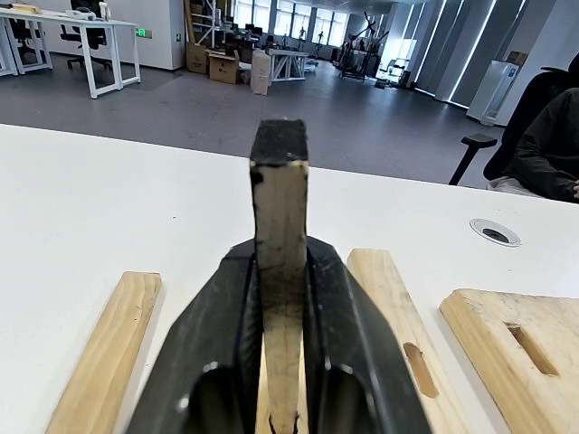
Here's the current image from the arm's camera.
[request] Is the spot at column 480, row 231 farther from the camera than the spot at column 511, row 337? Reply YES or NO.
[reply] YES
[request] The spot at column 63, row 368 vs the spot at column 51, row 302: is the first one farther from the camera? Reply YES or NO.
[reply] NO
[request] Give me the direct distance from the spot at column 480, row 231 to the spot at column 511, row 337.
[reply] about 17.0 cm
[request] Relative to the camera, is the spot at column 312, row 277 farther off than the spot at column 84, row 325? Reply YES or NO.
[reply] NO
